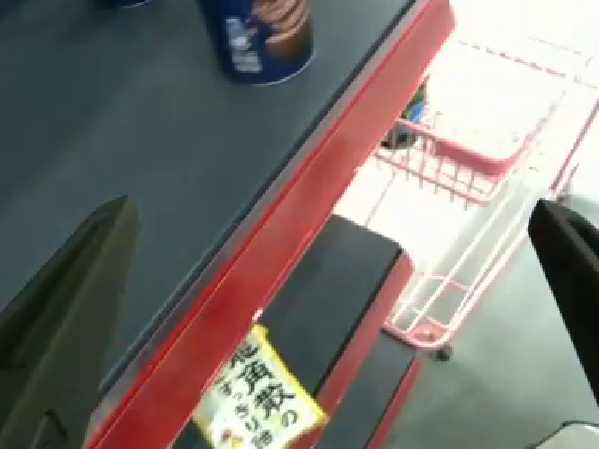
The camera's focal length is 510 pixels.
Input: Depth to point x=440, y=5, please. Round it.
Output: About 36cm
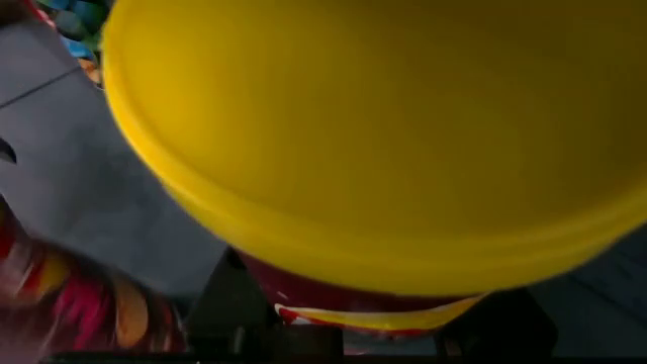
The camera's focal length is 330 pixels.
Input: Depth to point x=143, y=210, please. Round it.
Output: About 31cm
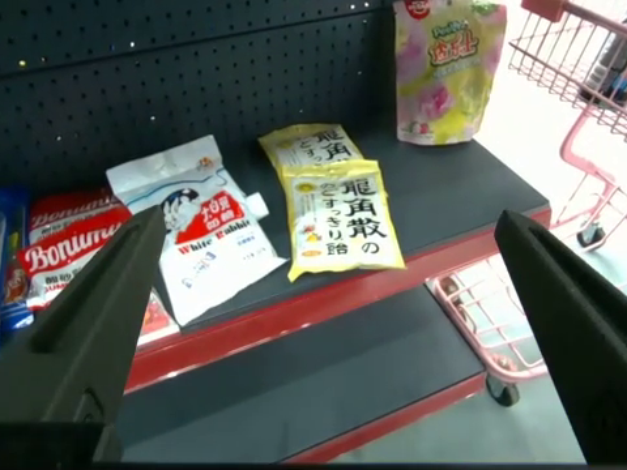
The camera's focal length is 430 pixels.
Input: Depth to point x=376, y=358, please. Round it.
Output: About 85cm
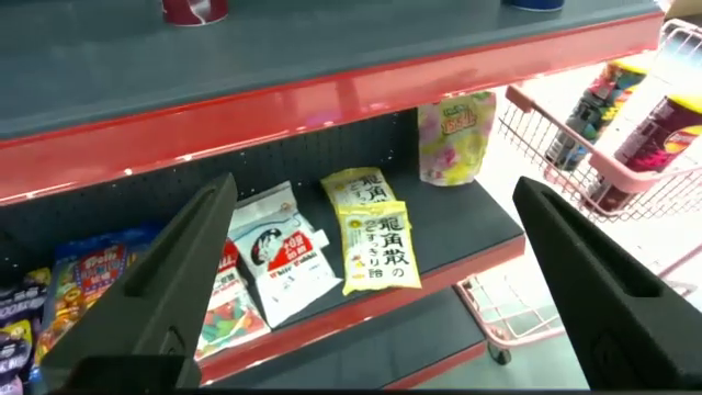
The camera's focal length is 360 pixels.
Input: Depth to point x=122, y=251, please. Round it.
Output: About 62cm
